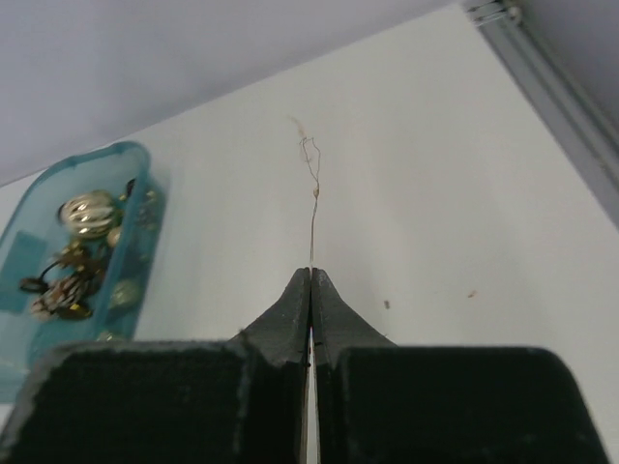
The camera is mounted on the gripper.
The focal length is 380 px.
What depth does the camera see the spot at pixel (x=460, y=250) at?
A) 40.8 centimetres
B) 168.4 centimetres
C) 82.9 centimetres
A)
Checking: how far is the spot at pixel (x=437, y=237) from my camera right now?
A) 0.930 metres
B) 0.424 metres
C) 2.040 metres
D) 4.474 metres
B)
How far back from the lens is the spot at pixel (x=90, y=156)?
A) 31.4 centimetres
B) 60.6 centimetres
B)
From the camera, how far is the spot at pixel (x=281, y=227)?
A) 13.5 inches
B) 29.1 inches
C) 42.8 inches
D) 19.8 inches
D)
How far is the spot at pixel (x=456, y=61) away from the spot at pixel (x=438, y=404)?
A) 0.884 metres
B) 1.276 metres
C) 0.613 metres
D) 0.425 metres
C)
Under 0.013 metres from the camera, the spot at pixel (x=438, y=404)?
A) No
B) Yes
A)
